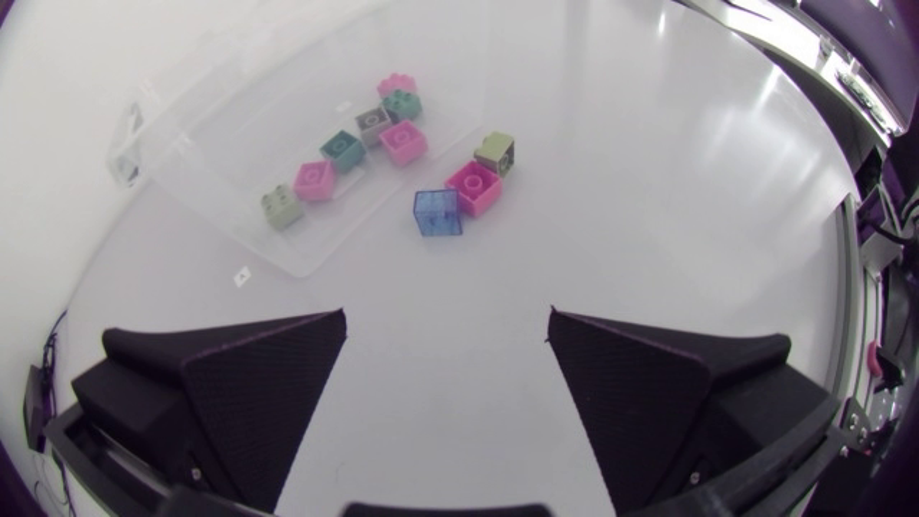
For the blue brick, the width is 3 cm.
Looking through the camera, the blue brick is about 23 cm away.
